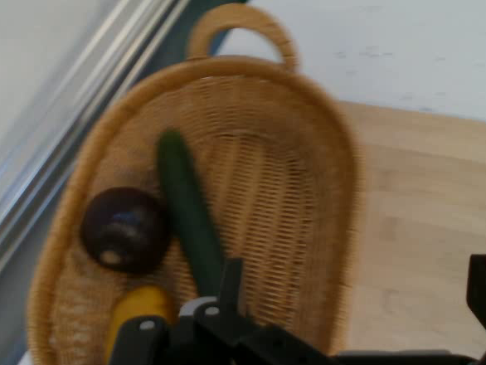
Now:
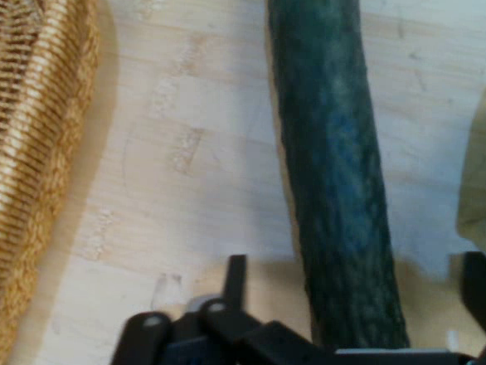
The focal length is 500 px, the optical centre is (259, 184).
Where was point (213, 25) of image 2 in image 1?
[393, 164]
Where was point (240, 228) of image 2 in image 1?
[421, 265]
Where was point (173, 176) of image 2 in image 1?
[383, 240]
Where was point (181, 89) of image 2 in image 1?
[380, 196]
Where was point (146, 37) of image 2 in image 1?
hidden
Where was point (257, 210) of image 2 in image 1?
[429, 256]
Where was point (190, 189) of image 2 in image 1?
[392, 246]
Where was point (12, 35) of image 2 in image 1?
[290, 170]
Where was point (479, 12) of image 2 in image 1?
out of view
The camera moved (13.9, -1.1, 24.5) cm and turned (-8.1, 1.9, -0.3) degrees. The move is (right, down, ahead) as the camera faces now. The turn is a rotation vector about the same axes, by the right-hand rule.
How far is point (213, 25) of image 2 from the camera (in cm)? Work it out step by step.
Match in image 1: (393, 164)
Lens distortion: small
With the camera's turn undone = (393, 164) rotated by (8.1, -1.9, 0.3) degrees = (378, 93)
Parallax in x = 378 - 213 = 165 px
Pixels from centre = 378 - 259 = 119 px
Depth = (focal length * move right - pixels from centre * move ahead) / parallax = (500 * 13.9 - 119 * 24.5) / 165 = (6950 - 2915.5) / 165 = 4034.5 / 165 = 24.5 cm
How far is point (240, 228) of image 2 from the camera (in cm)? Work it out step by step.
Match in image 1: (421, 265)
Lens distortion: small
With the camera's turn undone = (421, 265) rotated by (8.1, -1.9, 0.3) degrees = (401, 194)
Parallax in x = 401 - 240 = 161 px
Pixels from centre = 401 - 259 = 142 px
Depth = (focal length * move right - pixels from centre * move ahead) / parallax = (500 * 13.9 - 142 * 24.5) / 161 = (6950 - 3479) / 161 = 3471 / 161 = 21.6 cm
